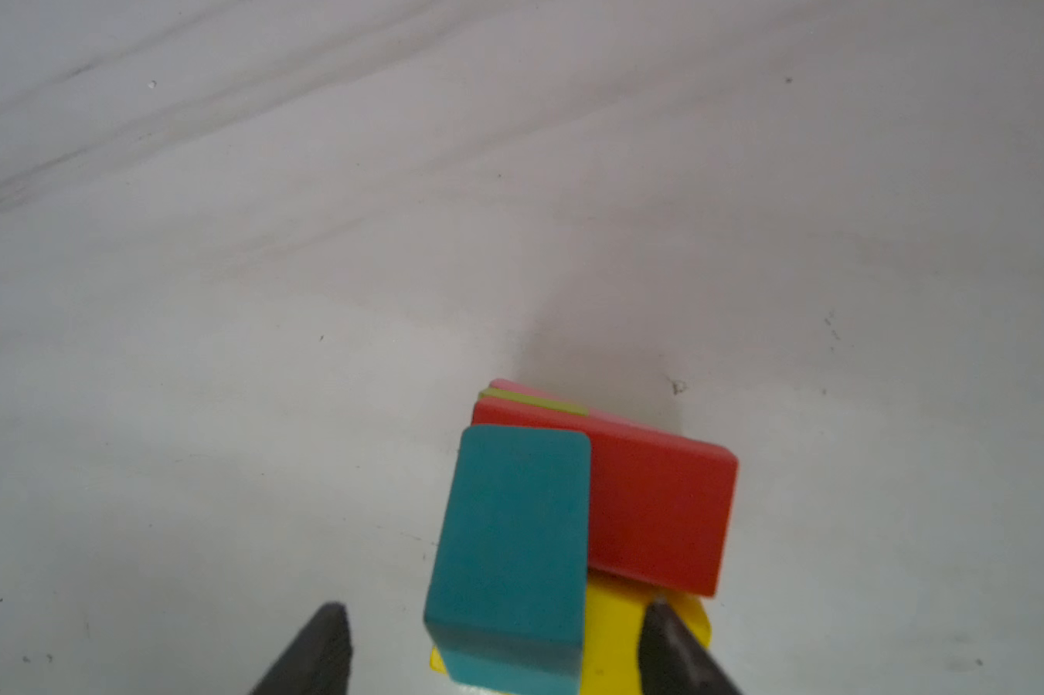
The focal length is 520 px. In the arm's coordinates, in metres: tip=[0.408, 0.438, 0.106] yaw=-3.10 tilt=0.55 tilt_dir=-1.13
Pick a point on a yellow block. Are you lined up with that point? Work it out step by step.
Yellow block: at (610, 672)
Where the gripper would land: (485, 632)
Offset right in the picture ≈ 0.022 m
Offset up in the picture ≈ -0.021 m
Picture right, in the arm's axes = (cos(yaw), sin(yaw)) = (cos(-3.10), sin(-3.10)) = (-0.999, -0.042)
Picture up, in the arm's axes = (-sin(yaw), cos(yaw)) = (0.042, -0.999)
Move = offset right · picture right + offset up · picture up = 0.022 · (-0.999, -0.042) + (-0.021) · (0.042, -0.999) = (-0.023, 0.020) m
Target = tip + move = (0.408, 0.438) + (-0.023, 0.020) = (0.385, 0.458) m
Distance to move = √((-0.023)² + 0.020²) = 0.030 m
Lined up (within 0.02 m)? 0.030 ≥ 0.02, so no
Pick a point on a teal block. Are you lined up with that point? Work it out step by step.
Teal block: at (510, 554)
Where the gripper would land: (485, 632)
Offset right in the picture ≈ 0.004 m
Offset up in the picture ≈ 0.012 m
Picture right, in the arm's axes = (cos(yaw), sin(yaw)) = (cos(-3.10), sin(-3.10)) = (-0.999, -0.042)
Picture up, in the arm's axes = (-sin(yaw), cos(yaw)) = (0.042, -0.999)
Move = offset right · picture right + offset up · picture up = 0.004 · (-0.999, -0.042) + 0.012 · (0.042, -0.999) = (-0.003, -0.012) m
Target = tip + move = (0.408, 0.438) + (-0.003, -0.012) = (0.405, 0.426) m
Distance to move = √((-0.003)² + (-0.012)²) = 0.012 m
Lined up (within 0.02 m)? 0.012 < 0.02, so yes
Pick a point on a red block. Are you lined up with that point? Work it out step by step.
Red block: at (658, 516)
Where the gripper would land: (485, 632)
Offset right in the picture ≈ 0.034 m
Offset up in the picture ≈ 0.014 m
Picture right, in the arm's axes = (cos(yaw), sin(yaw)) = (cos(-3.10), sin(-3.10)) = (-0.999, -0.042)
Picture up, in the arm's axes = (-sin(yaw), cos(yaw)) = (0.042, -0.999)
Move = offset right · picture right + offset up · picture up = 0.034 · (-0.999, -0.042) + 0.014 · (0.042, -0.999) = (-0.033, -0.015) m
Target = tip + move = (0.408, 0.438) + (-0.033, -0.015) = (0.375, 0.423) m
Distance to move = √((-0.033)² + (-0.015)²) = 0.036 m
Lined up (within 0.02 m)? 0.036 ≥ 0.02, so no
